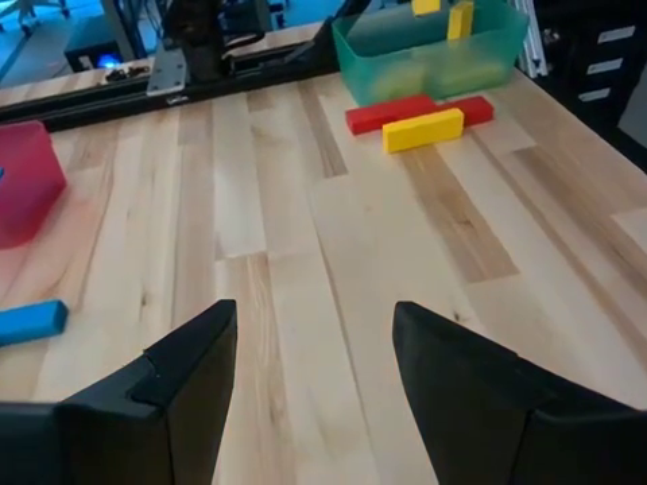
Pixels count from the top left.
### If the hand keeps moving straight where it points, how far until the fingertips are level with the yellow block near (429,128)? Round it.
33cm

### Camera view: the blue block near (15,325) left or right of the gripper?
Left

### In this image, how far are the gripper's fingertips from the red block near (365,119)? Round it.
38cm

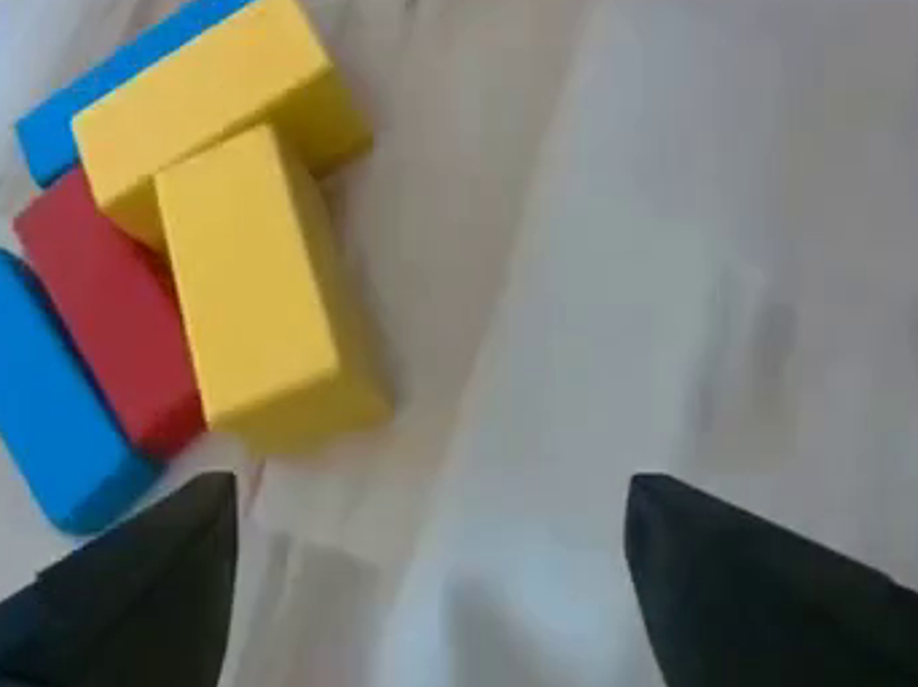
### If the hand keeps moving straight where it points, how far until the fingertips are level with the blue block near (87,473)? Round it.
7cm

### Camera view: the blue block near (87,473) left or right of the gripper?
Left

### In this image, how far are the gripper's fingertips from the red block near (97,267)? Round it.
13cm

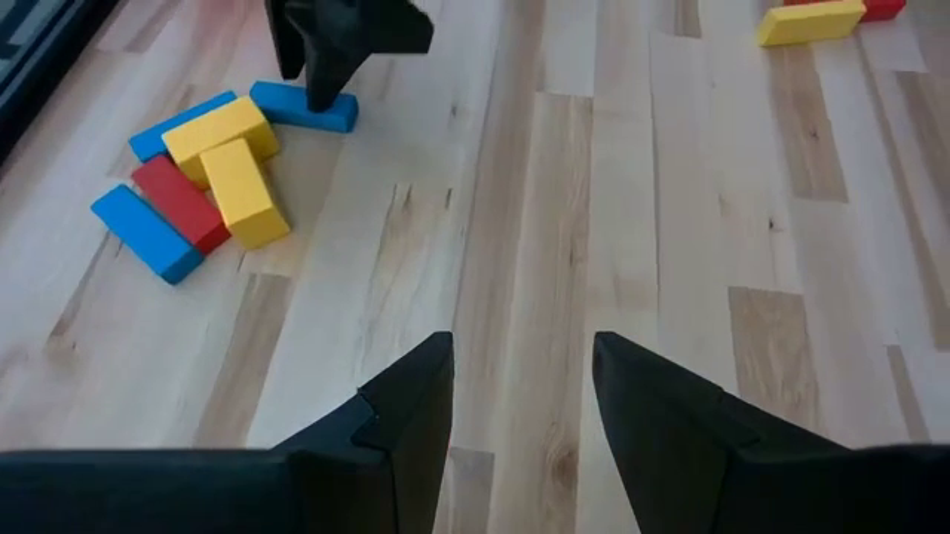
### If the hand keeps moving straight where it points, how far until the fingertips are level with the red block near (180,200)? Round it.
20cm

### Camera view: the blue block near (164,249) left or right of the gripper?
Left

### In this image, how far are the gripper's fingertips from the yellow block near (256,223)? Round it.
24cm

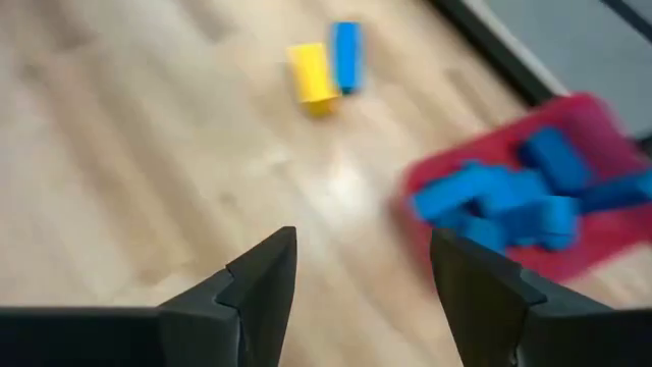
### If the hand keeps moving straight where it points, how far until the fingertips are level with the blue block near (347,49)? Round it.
27cm

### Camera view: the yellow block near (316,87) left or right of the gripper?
Left

